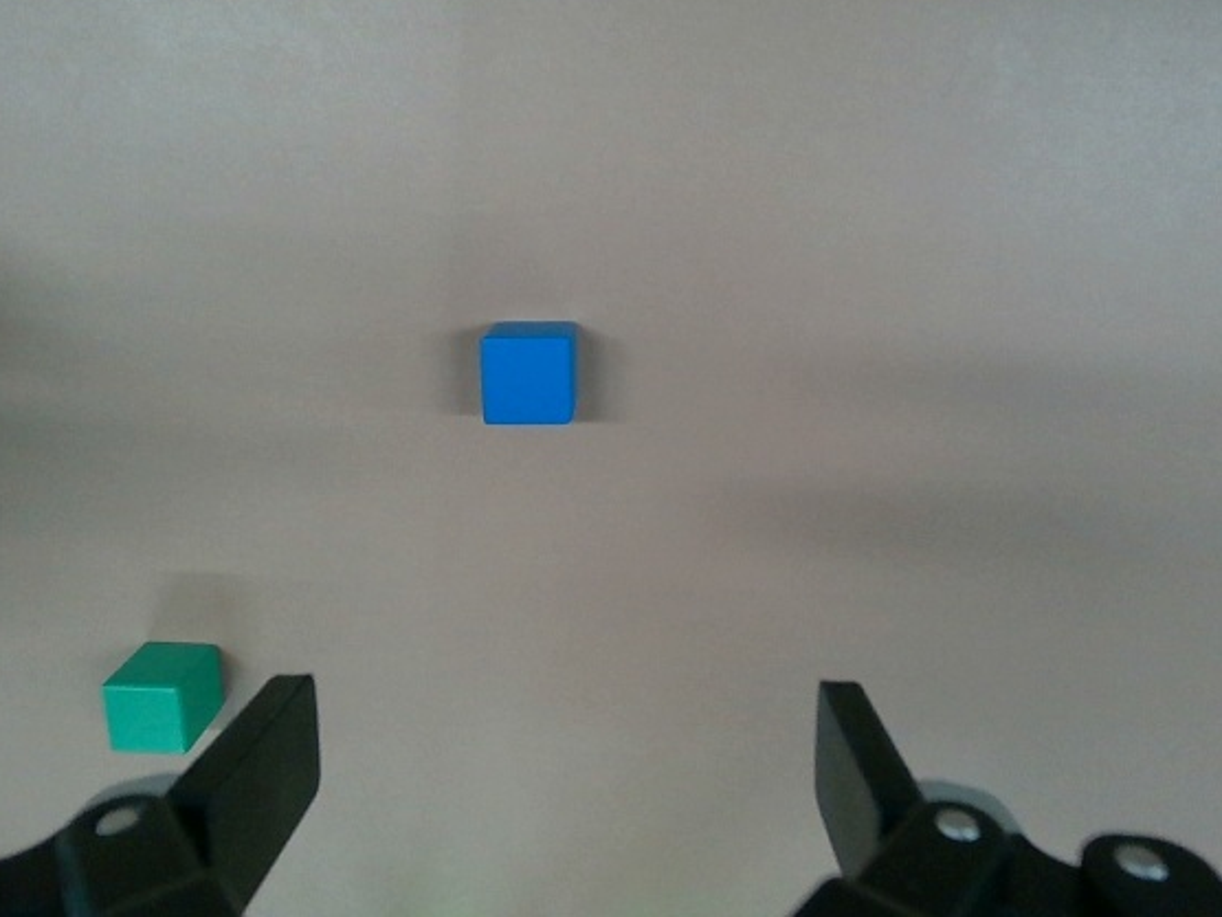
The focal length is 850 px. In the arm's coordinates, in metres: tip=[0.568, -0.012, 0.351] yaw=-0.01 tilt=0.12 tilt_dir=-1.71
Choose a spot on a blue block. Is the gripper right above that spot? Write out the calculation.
Blue block: pixel (526, 357)
Where the gripper would land: (616, 352)
Offset right in the picture ≈ -0.048 m
Offset up in the picture ≈ 0.008 m
Picture right, in the arm's axes = (cos(yaw), sin(yaw)) = (cos(-0.01), sin(-0.01)) = (1.000, -0.010)
Picture up, in the arm's axes = (-sin(yaw), cos(yaw)) = (0.010, 1.000)
Move = offset right · picture right + offset up · picture up = -0.048 · (1.000, -0.010) + 0.008 · (0.010, 1.000) = (-0.048, 0.008) m
New position = tip + move = (0.568, -0.012) + (-0.048, 0.008) = (0.520, -0.004) m
Distance to move = √((-0.048)² + 0.008²) = 0.049 m
Lined up (within 0.02 m)? 0.049 ≥ 0.02, so no
